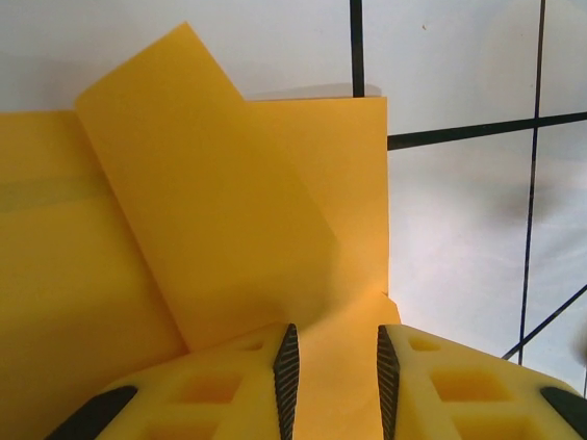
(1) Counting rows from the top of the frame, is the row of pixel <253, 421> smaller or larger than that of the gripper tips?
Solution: Larger.
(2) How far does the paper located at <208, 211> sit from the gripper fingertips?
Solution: About 0.043 m.
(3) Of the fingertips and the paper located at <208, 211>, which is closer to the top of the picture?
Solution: The paper located at <208, 211>.
